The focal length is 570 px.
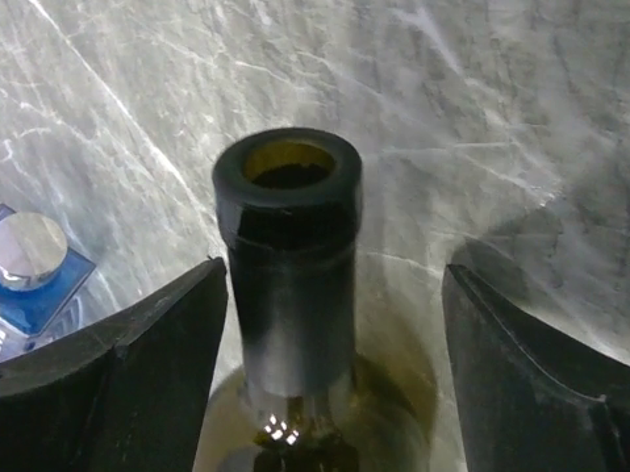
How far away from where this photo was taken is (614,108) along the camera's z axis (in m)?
0.099

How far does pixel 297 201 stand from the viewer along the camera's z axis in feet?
0.358

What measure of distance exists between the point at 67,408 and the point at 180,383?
0.147ft

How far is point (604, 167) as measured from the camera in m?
0.106

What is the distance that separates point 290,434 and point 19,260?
19.7 cm

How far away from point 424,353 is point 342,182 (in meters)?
0.084

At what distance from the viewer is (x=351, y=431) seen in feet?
0.509

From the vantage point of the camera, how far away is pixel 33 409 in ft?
0.216

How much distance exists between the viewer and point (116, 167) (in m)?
0.274

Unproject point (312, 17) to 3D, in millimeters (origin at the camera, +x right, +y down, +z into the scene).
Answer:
(-1, -54, 140)

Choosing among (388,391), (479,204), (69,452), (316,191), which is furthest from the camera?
(388,391)

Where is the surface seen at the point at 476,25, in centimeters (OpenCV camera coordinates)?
(3.2, -4.2, 11.0)

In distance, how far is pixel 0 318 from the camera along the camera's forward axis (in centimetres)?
30.6

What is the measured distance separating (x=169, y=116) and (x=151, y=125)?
1.8cm

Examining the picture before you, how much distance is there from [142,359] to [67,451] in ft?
0.079

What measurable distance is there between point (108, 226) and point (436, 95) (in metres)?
0.244

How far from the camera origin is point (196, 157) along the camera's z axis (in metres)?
0.216

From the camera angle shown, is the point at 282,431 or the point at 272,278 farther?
the point at 282,431

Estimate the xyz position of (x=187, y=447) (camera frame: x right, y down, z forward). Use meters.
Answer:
(-0.026, 0.044, 0.122)

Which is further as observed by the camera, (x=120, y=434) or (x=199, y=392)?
(x=199, y=392)

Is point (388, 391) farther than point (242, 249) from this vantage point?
Yes

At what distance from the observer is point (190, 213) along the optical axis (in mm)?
244

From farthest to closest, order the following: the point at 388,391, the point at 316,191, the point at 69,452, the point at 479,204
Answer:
the point at 388,391
the point at 479,204
the point at 316,191
the point at 69,452
